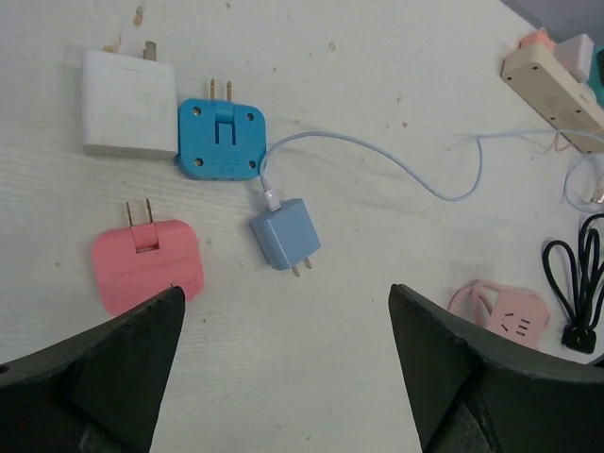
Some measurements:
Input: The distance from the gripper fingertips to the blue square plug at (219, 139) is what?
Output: Distance is 15.6 centimeters.
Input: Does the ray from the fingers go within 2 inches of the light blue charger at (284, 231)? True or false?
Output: False.
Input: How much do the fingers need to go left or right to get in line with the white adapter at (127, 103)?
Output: Roughly 9.9 centimeters left for the white adapter at (127, 103).
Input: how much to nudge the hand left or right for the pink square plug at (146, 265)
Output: Something like 9.6 centimeters left.
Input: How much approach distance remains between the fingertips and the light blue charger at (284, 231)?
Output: 10.3 centimeters along the approach axis.
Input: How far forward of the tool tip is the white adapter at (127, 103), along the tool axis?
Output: I'd say 12.2 centimeters.
